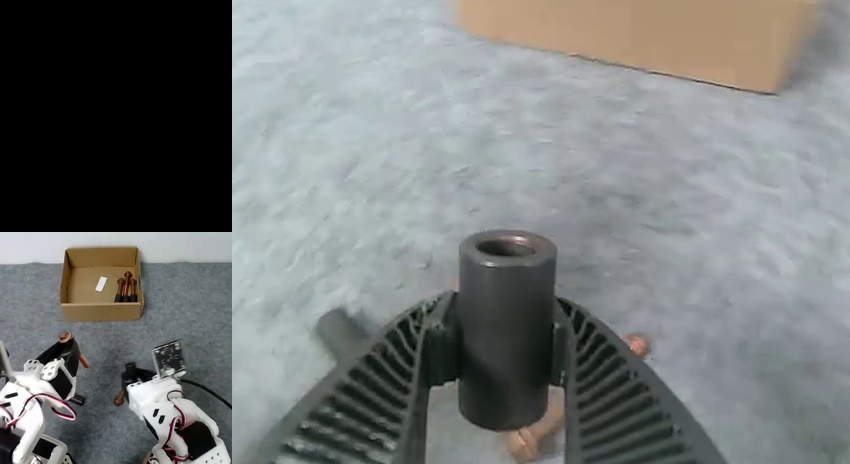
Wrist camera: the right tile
**Question:** Please verify whether the lens is less than 8.5 inches from the black sleeve seen at x=508, y=294.
(1) No (2) Yes
**Answer:** (2) Yes

**Question:** What's the distance to the point at x=524, y=295 from the camera position?
(1) 3.0 inches (2) 4.7 inches (3) 1.9 inches
**Answer:** (2) 4.7 inches

**Question:** please estimate depth for the point at x=297, y=46
(1) 3.3 inches (2) 5.4 inches (3) 15.0 inches (4) 9.0 inches
**Answer:** (3) 15.0 inches

**Question:** Estimate how far the black sleeve seen at x=508, y=294 lies from the point at x=490, y=403 in the physical scene.
(1) 1.0 inches (2) 2.1 inches
**Answer:** (1) 1.0 inches

**Question:** Which is nearer to the camera, would you say: the point at x=820, y=290 or the point at x=490, y=403?
(1) the point at x=820, y=290 (2) the point at x=490, y=403
**Answer:** (2) the point at x=490, y=403

